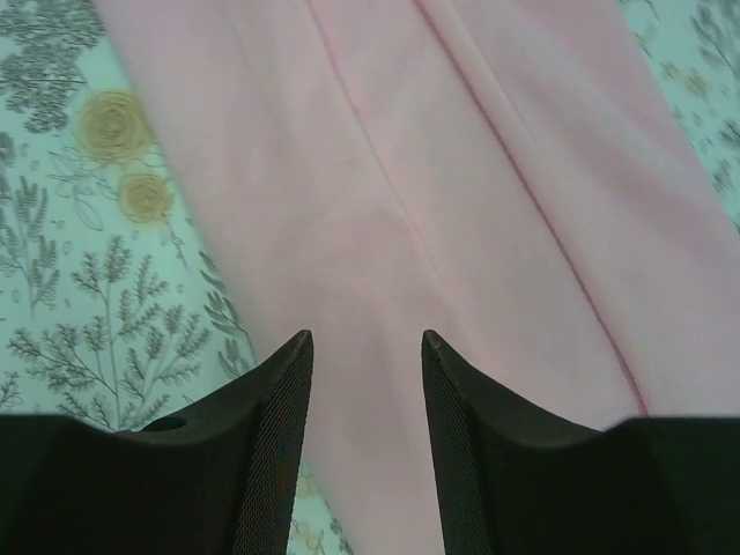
The pink cloth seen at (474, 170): still ahead of the fingertips after they advance 0.3 m in the direction they face? Write 1 for yes and 0 for no.
0

hmm, the pink cloth... left of my hand or right?
Right

